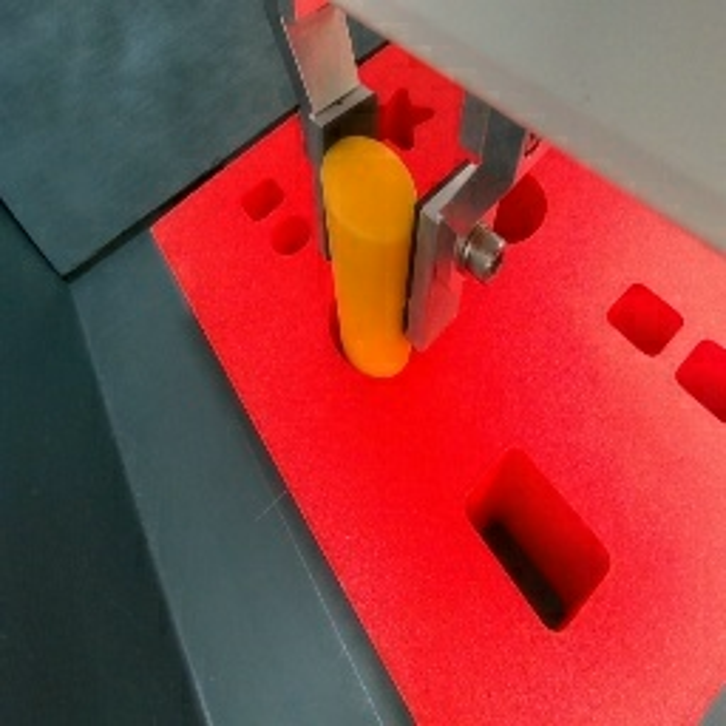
Which would the camera see as farther away: the surface at (648, 511) or the surface at (648, 333)?
Answer: The surface at (648, 333).
Give me the range from the camera to the surface at (497, 316).
Answer: 0.160 meters.
If I'm looking through this camera, how far away is the surface at (378, 690)?
Answer: 0.158 meters.
Tell me how far into the scene the surface at (120, 704) sits, measured from the camera.
Answer: 0.139 meters.
Find the distance between the surface at (38, 500) and the camera.
Answer: 0.159 meters.
What's the z-distance of the surface at (174, 43) from the camera?
Answer: 0.280 meters.
What is the direct line distance between the surface at (378, 690) and the surface at (497, 316)?
Answer: 0.110 meters.
